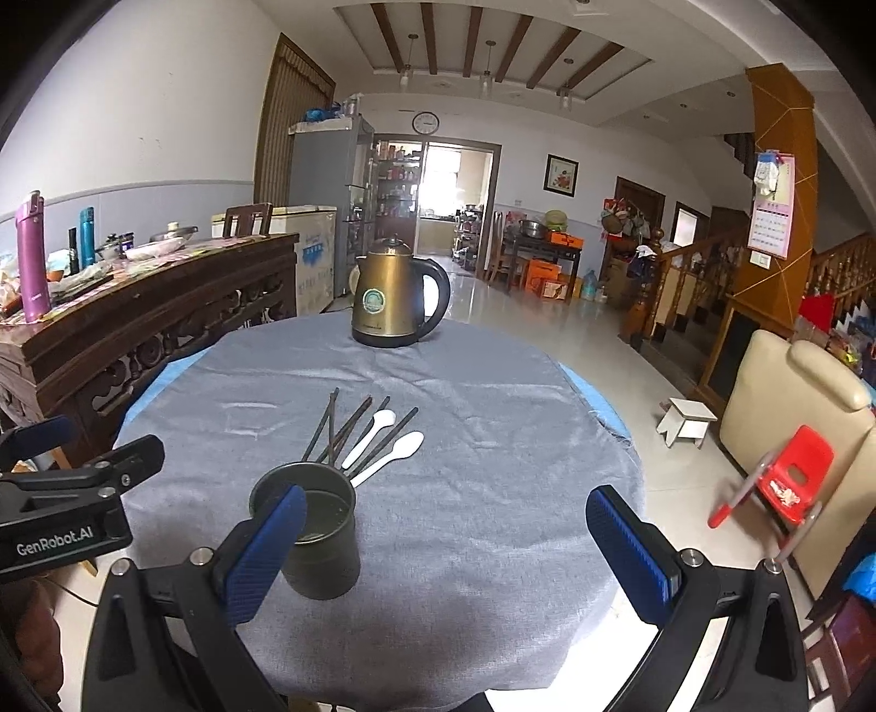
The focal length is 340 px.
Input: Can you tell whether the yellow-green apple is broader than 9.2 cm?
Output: I can't tell, because I don't see any yellow-green apple.
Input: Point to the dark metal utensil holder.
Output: column 317, row 544
